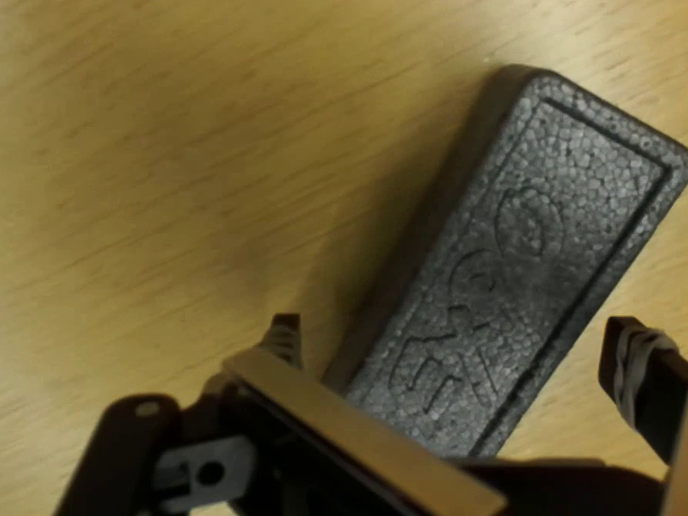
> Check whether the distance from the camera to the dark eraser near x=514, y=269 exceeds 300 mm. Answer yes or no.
no
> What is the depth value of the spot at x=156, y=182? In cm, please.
16.2 cm
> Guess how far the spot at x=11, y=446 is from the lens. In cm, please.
19.2 cm
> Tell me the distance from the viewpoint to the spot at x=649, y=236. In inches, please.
5.7 in
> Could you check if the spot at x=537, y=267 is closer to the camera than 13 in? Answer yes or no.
yes
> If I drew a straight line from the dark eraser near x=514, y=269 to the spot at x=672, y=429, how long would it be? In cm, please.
5.1 cm
